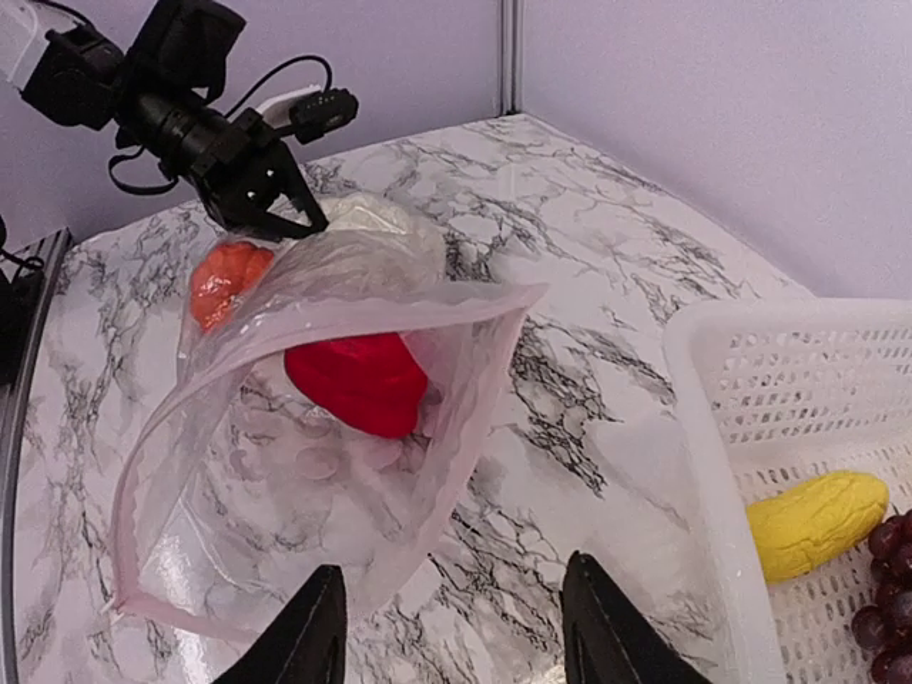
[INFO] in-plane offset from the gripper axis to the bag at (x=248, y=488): Left by 12 cm, then down by 12 cm.
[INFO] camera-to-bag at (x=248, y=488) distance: 28 cm.
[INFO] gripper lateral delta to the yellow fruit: Right by 19 cm.
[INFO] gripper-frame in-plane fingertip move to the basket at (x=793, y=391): Right by 21 cm, then down by 5 cm.
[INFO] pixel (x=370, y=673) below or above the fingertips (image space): Below.
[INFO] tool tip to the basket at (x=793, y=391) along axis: 14 cm.
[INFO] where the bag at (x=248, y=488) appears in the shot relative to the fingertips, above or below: Above.
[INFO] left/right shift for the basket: Right by 21 cm.
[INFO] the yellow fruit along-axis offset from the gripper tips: 6 cm.
